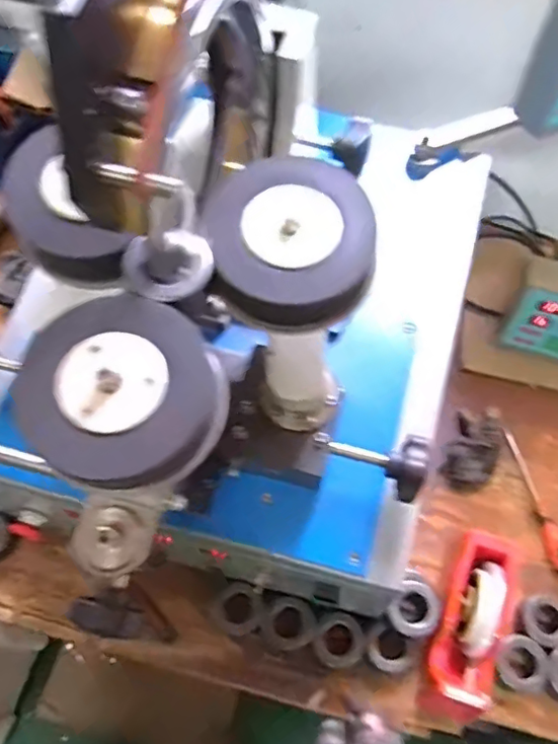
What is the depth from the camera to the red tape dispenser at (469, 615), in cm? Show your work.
Opposite edges: (495, 535), (447, 717)
Actual size across the line of sight ~ 21.9 cm
Size in the image = sqrt((495 - 447)**2 + (717 - 535)**2) = 188 px
Focal length ~ 580 px
Depth = focal length * actual size / size in the image = 580 * 21.9 / 188 = 67.6 cm
